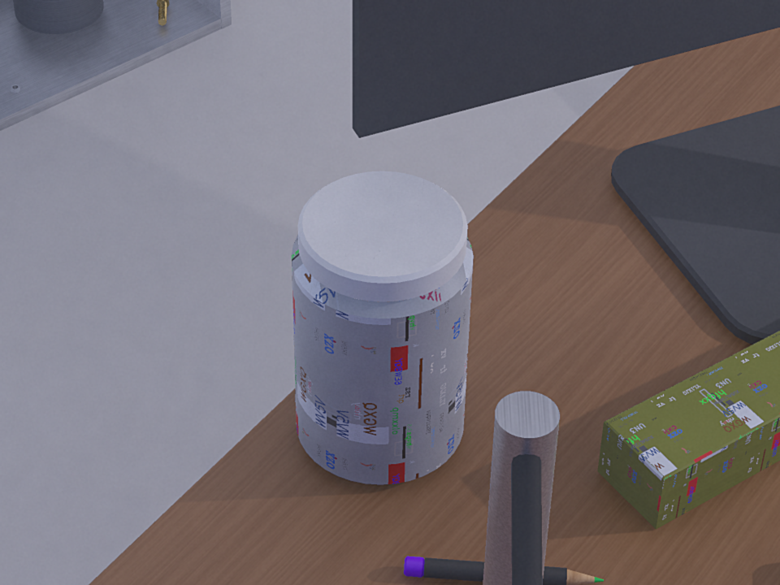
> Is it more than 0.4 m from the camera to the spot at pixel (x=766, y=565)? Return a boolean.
True
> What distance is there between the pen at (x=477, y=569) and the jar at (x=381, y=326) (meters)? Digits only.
0.12
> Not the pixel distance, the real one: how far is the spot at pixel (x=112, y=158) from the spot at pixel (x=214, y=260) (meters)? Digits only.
0.21
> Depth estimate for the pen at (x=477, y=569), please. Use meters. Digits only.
0.89
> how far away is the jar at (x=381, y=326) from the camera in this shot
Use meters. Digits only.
0.86
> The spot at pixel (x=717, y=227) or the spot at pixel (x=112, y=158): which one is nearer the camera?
spot at pixel (x=717, y=227)
